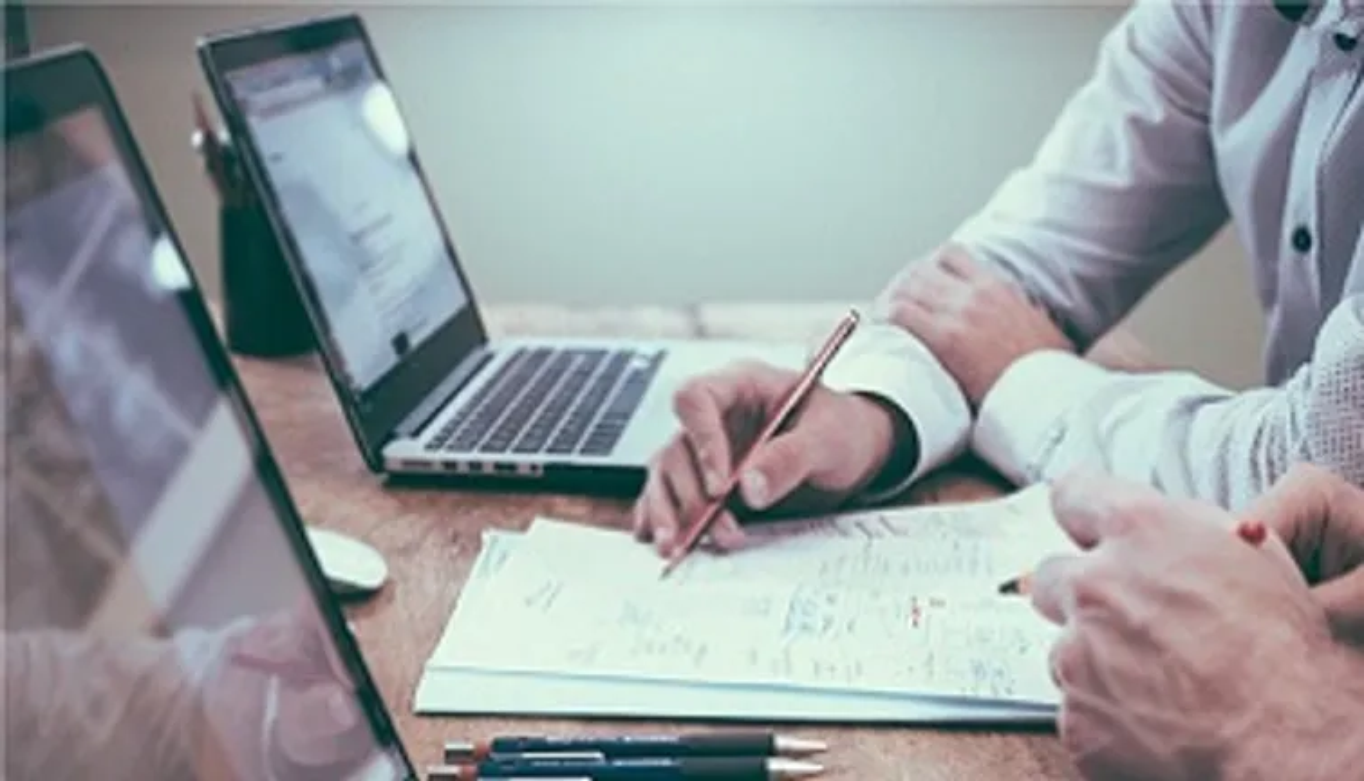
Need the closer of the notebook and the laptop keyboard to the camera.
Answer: The notebook
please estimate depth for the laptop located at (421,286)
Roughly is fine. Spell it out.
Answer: One hundred fifty-five centimetres
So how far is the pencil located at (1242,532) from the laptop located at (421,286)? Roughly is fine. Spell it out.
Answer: Sixty centimetres
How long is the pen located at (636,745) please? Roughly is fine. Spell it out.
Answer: Fourteen centimetres
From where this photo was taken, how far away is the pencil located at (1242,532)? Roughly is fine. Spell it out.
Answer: One hundred six centimetres
